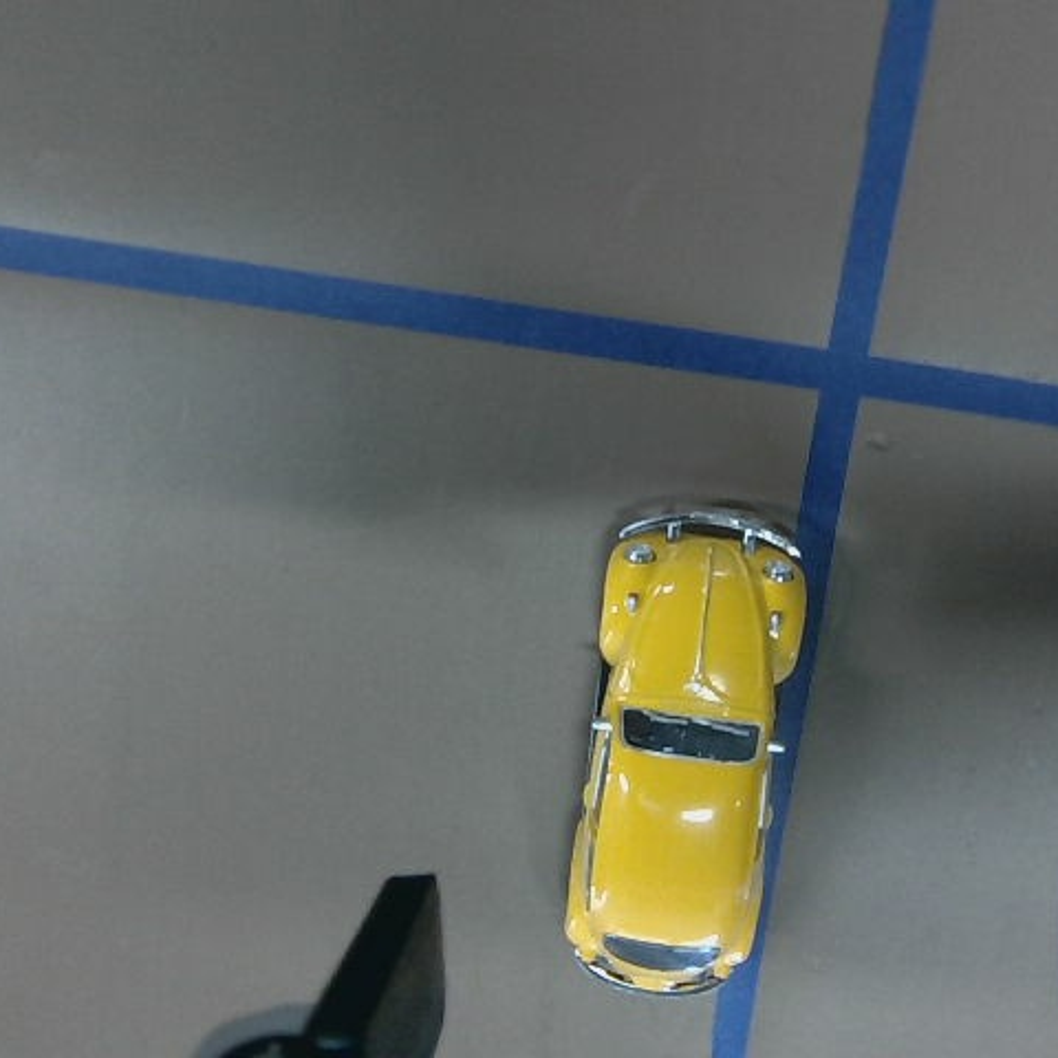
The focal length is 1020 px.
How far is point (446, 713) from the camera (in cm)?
26.1
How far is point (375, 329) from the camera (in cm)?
24.3
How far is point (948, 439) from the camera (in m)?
0.246
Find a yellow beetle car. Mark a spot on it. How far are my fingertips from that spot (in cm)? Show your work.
Where the fingertips would meet: pixel (744, 899), depth ≈ 16.0 cm
Yellow beetle car: pixel (706, 585), depth ≈ 23.0 cm
Ahead = object depth − fingertip depth = 23.0 − 16.0 = 7.0 cm
Right of the fingertips ≈ -0.3 cm
Down from the fingertips ≈ -4.6 cm
Distance = √(ahead² + right² + down²) = √(7.0² + (-0.3)² + (-4.6)²) = 8.4 cm
